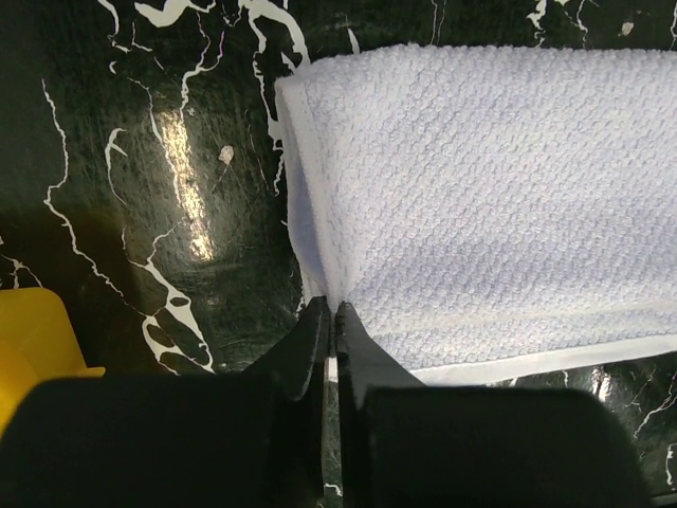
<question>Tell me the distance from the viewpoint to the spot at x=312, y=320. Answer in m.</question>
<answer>0.12 m.</answer>
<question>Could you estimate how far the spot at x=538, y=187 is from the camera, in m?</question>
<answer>0.15 m.</answer>
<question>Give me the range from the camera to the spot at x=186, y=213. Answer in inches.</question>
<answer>6 in.</answer>
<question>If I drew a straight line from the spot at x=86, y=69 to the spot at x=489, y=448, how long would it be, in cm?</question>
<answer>16 cm.</answer>
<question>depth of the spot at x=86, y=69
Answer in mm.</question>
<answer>134 mm.</answer>
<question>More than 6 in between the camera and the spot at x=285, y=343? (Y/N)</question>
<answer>N.</answer>
